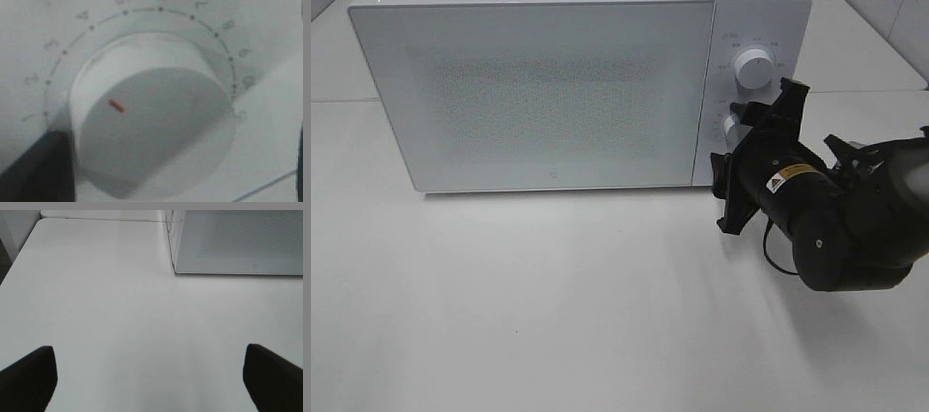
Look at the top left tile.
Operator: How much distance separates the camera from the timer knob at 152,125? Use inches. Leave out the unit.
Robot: 4.2
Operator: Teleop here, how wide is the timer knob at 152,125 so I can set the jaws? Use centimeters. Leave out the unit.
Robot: 3.6
